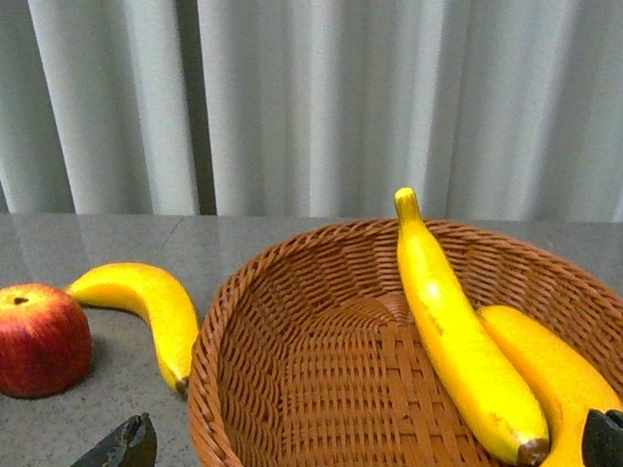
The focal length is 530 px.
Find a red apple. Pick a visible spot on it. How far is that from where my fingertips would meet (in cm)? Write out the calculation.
Where the fingertips would meet: at (352, 425), depth ≈ 10.0 cm
Red apple: at (30, 327), depth ≈ 32.4 cm
Ahead = object depth - fingertip depth = 32.4 - 10.0 = 22.4 cm
Right of the fingertips ≈ -18.0 cm
Down from the fingertips ≈ -1.0 cm
Straight-line distance = sqrt(ahead^2 + right^2 + down^2) = sqrt(22.4^2 + (-18.0)^2 + (-1.0)^2) = 28.8 cm
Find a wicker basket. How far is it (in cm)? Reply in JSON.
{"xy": [334, 446], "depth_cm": 29.8}
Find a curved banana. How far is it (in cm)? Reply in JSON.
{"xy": [144, 290], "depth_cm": 40.6}
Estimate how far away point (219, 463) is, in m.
0.209
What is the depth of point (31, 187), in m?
0.649
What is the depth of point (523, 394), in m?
0.285
